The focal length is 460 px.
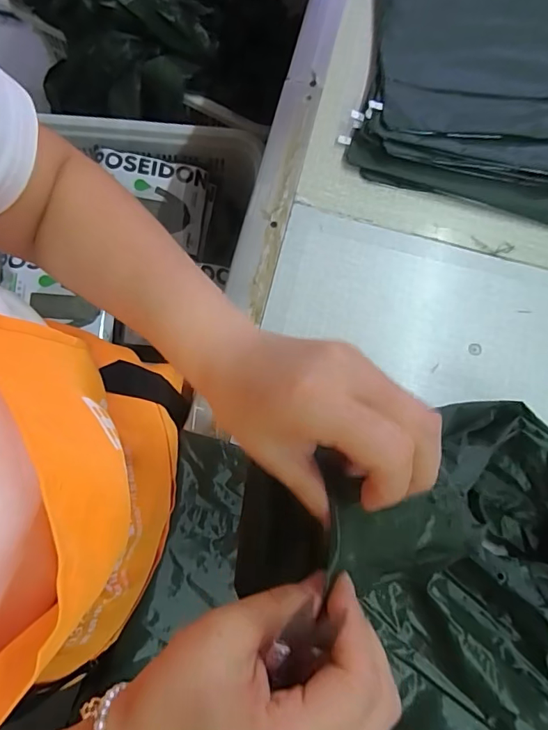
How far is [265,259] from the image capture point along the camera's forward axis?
534mm

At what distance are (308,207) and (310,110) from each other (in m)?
0.136

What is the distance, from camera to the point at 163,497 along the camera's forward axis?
401 millimetres

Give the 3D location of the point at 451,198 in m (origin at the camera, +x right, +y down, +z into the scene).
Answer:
(0.206, -0.204, 0.582)

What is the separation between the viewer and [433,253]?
567 mm

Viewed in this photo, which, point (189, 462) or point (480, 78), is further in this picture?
point (480, 78)

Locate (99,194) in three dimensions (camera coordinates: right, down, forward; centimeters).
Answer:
(-11.4, -11.1, 28.1)

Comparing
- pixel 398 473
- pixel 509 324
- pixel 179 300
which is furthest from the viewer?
pixel 509 324

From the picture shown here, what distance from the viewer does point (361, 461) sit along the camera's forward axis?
18.6 centimetres

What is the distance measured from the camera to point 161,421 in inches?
16.78

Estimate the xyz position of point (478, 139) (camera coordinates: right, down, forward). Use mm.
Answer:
(234, -271, 574)

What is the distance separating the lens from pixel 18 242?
304 millimetres

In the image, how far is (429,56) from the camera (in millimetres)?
612

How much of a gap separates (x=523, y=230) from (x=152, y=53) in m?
0.861

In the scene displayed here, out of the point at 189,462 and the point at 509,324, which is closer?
the point at 189,462

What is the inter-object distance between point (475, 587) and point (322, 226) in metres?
0.404

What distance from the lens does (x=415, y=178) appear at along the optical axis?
22.57 inches

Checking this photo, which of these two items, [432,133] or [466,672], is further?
[432,133]

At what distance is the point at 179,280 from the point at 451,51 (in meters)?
0.576

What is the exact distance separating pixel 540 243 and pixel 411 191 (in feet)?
0.536

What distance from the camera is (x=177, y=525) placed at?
17.40 inches

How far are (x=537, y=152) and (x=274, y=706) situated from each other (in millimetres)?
629

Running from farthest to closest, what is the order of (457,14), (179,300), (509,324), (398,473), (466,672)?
(457,14) → (509,324) → (466,672) → (179,300) → (398,473)
